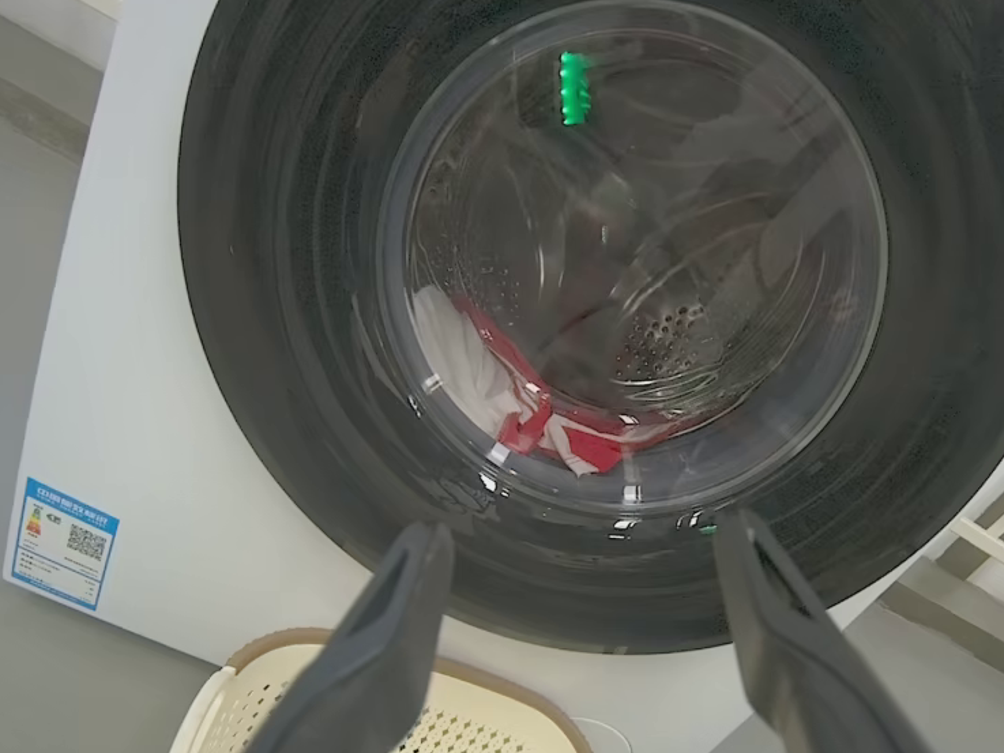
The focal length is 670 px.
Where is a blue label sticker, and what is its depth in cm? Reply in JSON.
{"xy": [66, 533], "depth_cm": 44.8}
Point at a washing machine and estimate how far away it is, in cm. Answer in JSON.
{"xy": [598, 240], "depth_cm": 40.3}
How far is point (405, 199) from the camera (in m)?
0.37
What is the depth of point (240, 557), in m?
0.46
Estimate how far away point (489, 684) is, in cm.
49.9
